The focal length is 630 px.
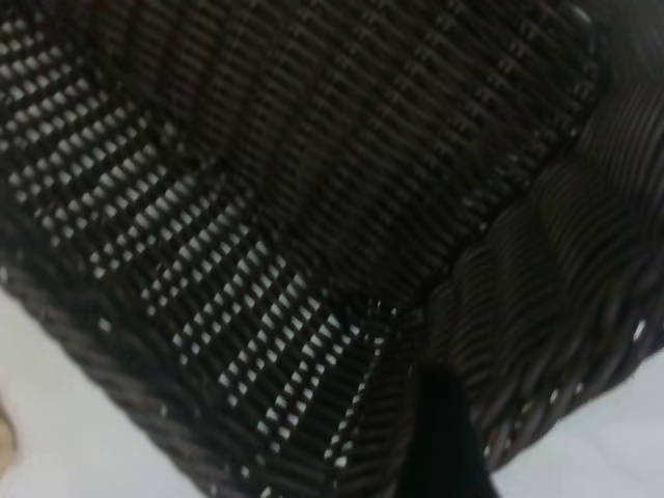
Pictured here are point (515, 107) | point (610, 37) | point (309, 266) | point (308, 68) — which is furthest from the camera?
point (309, 266)

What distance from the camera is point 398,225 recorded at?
0.828ft

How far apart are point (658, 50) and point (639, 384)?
11.7cm

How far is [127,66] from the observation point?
287 mm

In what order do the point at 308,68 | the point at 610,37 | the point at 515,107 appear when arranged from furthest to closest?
the point at 308,68
the point at 515,107
the point at 610,37

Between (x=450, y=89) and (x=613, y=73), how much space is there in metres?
0.05

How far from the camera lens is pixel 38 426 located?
42.0 centimetres

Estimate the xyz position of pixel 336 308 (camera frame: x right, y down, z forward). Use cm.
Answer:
(0.4, 2.4, 27.4)

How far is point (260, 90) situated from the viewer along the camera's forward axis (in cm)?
26.4

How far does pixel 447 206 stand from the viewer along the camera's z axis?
0.793 feet

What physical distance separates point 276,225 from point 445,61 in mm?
101

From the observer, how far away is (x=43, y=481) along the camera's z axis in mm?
440

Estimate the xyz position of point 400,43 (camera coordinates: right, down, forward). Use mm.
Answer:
(27, -77, 232)

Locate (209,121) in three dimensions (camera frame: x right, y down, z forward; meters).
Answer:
(-0.052, -0.059, 0.280)

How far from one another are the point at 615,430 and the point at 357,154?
0.476 feet

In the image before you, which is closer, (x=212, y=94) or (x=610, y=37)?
(x=610, y=37)

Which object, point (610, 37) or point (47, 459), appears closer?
point (610, 37)

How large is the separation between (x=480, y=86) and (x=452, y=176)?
0.03 meters

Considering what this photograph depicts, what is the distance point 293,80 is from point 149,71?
0.07m

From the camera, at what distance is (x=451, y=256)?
0.808ft

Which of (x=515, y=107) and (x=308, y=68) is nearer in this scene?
(x=515, y=107)

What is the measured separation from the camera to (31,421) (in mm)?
422

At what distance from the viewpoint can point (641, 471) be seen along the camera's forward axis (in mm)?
242
